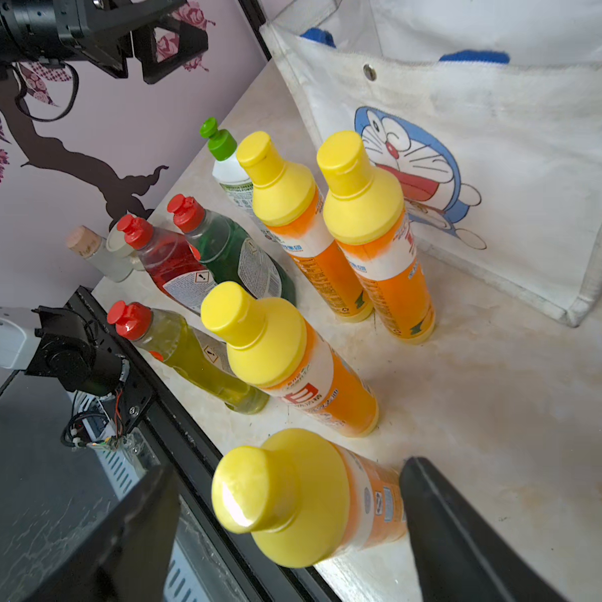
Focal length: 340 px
If the gripper drifted off the smooth yellow cap located at column 363, row 209 and ended up over the white bottle located at column 230, row 174, which way did it drift, right or left? left
To line up the gripper with the white bottle located at column 230, row 174, which way, left or right, should the gripper be moved in the camera's view? left
If the gripper's shell got scuffed by the smooth yellow cap located at column 363, row 209, which side, left or right in the camera's view, would the scuff least likely be on? left
